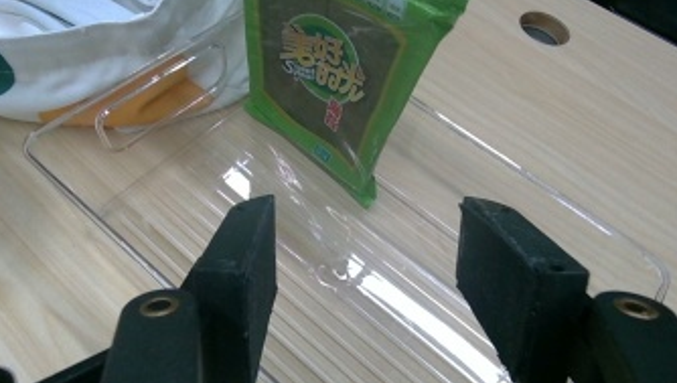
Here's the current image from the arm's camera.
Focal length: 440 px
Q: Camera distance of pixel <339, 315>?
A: I'd estimate 24.8 centimetres.
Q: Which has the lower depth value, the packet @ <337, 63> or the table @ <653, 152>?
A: the packet
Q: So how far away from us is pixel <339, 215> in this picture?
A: Maybe 28.3 centimetres.
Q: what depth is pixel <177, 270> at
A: About 24.7 centimetres from the camera.
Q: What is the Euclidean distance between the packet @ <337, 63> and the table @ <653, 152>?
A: It's about 28.6 centimetres.
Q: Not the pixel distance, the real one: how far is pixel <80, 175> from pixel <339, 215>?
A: roughly 16.4 centimetres
